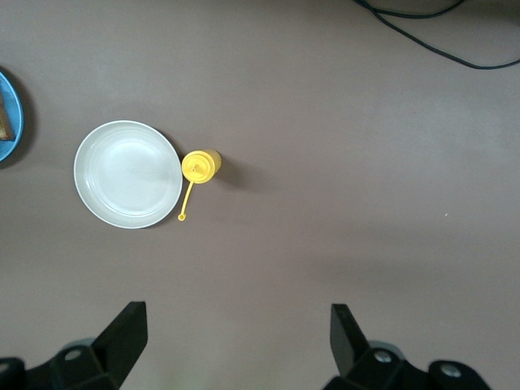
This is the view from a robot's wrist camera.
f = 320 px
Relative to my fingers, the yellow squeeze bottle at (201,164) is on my left.
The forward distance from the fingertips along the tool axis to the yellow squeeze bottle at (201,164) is 28.7 centimeters.
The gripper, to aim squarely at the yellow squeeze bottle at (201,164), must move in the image up.
